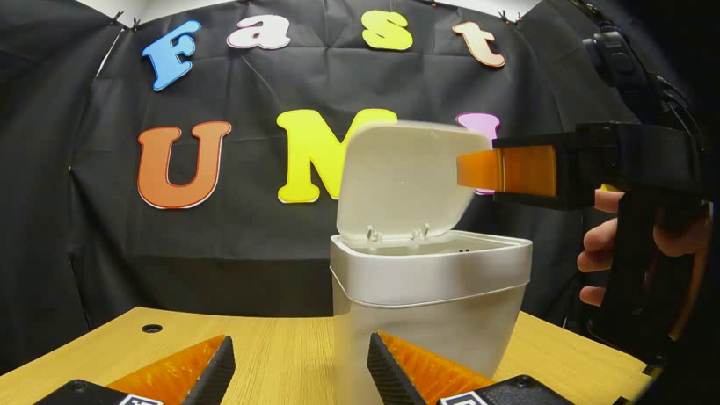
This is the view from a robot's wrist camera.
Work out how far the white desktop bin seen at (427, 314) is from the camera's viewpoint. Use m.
About 0.206 m
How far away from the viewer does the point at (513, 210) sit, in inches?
About 30.9 in
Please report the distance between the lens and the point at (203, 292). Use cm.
About 61.3 cm
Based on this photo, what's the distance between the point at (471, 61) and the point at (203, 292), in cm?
About 124.6 cm
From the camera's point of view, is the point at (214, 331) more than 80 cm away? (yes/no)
No
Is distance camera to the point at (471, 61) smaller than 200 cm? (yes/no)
Yes
